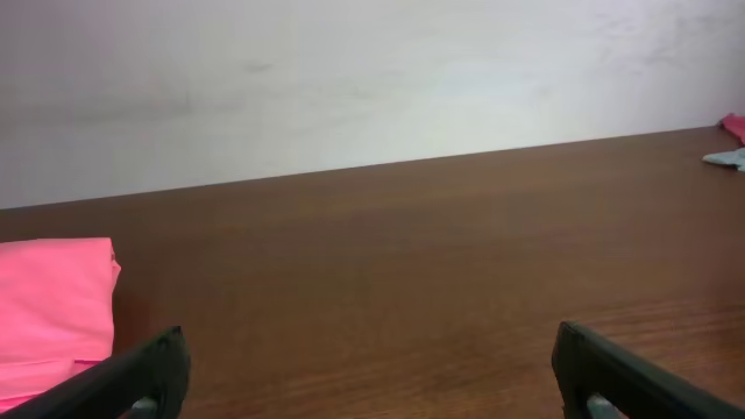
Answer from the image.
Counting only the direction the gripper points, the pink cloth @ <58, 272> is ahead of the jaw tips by 19.3 centimeters.
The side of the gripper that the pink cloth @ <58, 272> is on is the left.
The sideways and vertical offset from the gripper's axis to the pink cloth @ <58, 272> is 27.1 centimeters to the left and 11.8 centimeters down.
